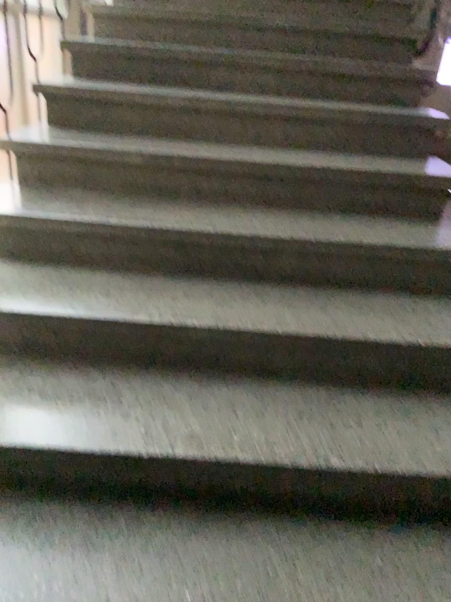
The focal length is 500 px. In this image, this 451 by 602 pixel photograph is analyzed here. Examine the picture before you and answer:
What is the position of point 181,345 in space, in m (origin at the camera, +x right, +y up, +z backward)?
(-0.12, -0.14, -1.38)

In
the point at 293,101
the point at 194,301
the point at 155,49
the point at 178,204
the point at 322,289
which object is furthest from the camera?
the point at 155,49

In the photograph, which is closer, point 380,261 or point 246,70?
point 380,261

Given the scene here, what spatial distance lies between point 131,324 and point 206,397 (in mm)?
280

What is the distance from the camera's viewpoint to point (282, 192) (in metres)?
1.78

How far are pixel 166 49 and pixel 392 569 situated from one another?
2.09 m

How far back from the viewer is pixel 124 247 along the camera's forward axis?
1589 millimetres

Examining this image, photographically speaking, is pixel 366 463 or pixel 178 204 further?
pixel 178 204

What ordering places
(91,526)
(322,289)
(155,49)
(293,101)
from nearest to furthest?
(91,526) → (322,289) → (293,101) → (155,49)

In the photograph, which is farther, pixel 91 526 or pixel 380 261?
pixel 380 261

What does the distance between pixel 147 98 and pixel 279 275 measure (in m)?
0.94

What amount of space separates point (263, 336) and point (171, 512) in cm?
48

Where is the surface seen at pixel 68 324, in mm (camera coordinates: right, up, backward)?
(-425, -82, -1363)

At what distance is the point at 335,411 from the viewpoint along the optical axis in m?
1.27

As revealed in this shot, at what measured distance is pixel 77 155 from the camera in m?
1.76

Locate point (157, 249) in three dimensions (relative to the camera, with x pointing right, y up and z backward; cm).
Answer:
(-21, 14, -159)

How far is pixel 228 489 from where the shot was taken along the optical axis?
117cm

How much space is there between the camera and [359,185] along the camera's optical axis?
1771 millimetres

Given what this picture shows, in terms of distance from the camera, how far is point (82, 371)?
133 centimetres

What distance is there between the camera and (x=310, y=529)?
3.73 feet

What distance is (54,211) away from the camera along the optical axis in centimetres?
158

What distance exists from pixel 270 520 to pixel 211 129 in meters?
1.42

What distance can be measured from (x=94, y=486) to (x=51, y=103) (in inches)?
59.9
